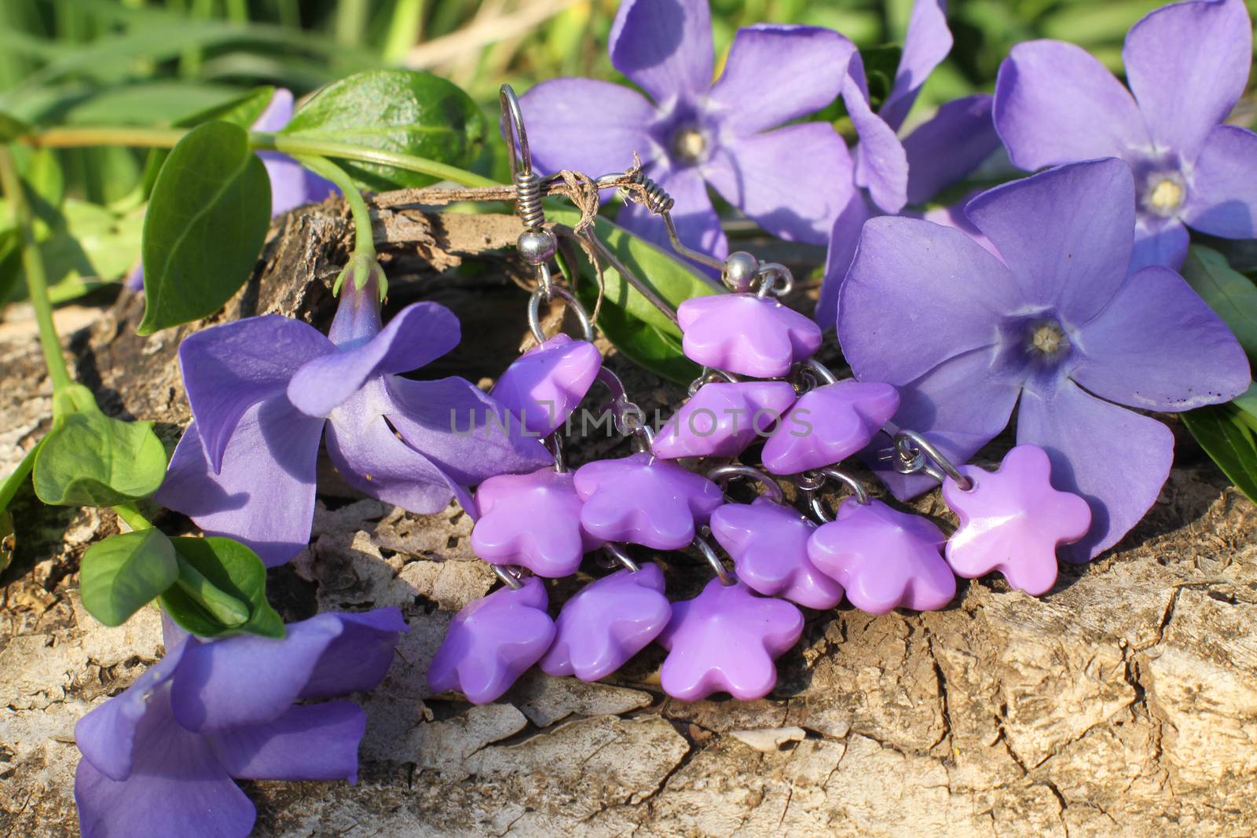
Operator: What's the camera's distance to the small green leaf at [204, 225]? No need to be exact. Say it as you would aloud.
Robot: fourteen centimetres
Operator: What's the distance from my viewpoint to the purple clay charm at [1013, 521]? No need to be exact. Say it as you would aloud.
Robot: twelve centimetres
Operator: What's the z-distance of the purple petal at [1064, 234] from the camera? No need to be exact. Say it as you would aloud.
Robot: twelve centimetres
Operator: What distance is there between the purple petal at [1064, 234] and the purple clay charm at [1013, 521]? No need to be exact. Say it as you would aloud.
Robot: two centimetres
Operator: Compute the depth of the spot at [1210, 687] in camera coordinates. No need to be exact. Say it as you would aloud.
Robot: twelve centimetres
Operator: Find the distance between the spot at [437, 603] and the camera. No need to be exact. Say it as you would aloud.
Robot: thirteen centimetres
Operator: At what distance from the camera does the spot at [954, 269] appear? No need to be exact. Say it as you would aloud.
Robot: thirteen centimetres
